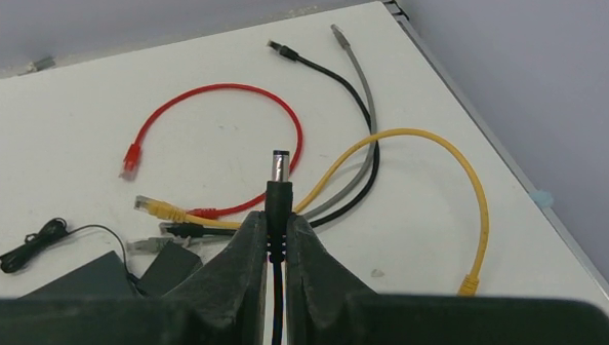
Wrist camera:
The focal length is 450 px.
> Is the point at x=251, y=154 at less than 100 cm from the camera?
Yes.
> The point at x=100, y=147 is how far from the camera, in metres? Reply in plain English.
Along the camera's viewing axis, the point at x=100, y=147 is 0.479 m out.
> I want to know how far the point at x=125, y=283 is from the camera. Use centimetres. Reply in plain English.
Seen from the camera, the point at x=125, y=283 lies at a depth of 36.6 cm.
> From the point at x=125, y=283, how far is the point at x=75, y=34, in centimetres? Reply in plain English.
Straight-line distance, the point at x=125, y=283 to the point at x=75, y=34: 37.7 cm.
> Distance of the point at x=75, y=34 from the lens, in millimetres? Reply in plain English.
The camera is separated from the point at x=75, y=34 by 571 mm.
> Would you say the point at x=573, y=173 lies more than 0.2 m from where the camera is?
Yes.
